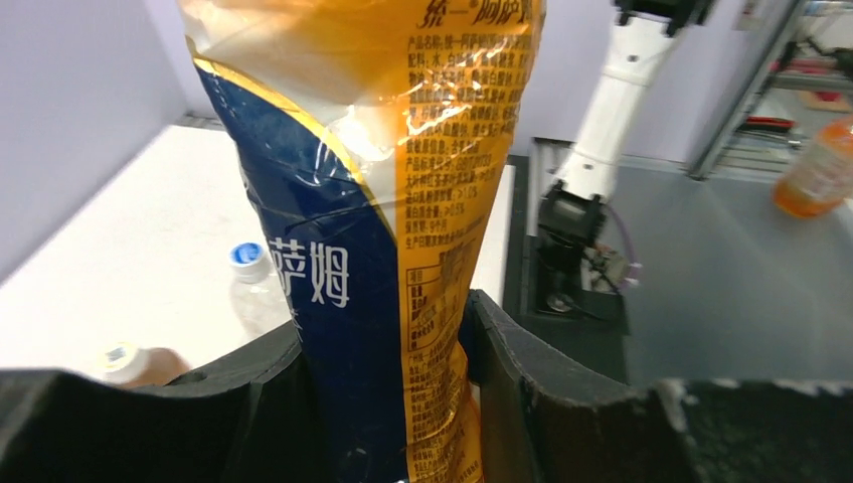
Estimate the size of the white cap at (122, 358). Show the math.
Physical span ~ 3.2 cm
Edges: (115, 344), (133, 380)
Span in the image = sqrt((133 - 115)**2 + (380 - 344)**2) = 40 px
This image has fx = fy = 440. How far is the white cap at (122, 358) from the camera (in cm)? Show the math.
Depth = focal length * physical span / span in the image = 440 * 3.2 / 40 = 35.2 cm
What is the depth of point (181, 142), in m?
0.848
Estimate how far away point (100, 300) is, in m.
0.597
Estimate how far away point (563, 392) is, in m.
0.064
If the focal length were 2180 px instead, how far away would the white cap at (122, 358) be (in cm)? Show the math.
Depth = focal length * physical span / span in the image = 2180 * 3.2 / 40 = 174.4 cm
